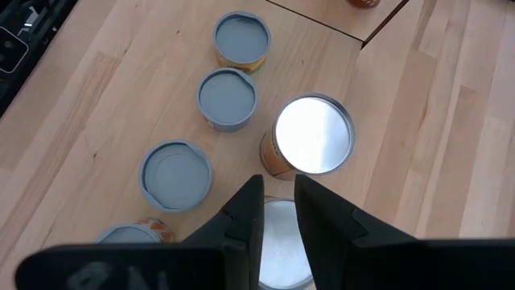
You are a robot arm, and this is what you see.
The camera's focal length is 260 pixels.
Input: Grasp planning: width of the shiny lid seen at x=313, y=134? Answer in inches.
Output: ~2.7 inches
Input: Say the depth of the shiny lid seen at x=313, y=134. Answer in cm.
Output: ~21.2 centimeters
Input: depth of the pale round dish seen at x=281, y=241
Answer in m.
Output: ~0.194 meters
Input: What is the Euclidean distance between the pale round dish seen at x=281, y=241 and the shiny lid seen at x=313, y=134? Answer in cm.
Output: ~8.6 centimeters
